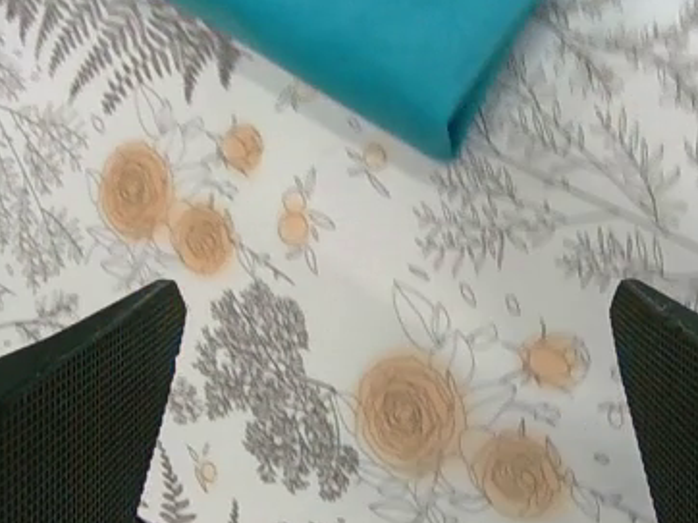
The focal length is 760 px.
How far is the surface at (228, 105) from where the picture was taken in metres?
0.29 meters
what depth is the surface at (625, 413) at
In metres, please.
0.22 meters
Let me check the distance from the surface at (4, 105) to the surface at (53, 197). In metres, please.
0.05 meters
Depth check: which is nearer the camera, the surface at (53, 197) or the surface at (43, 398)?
The surface at (43, 398)
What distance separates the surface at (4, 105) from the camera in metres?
0.36 meters
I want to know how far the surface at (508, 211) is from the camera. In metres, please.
0.24 meters
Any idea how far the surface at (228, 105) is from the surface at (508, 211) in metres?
0.12 meters
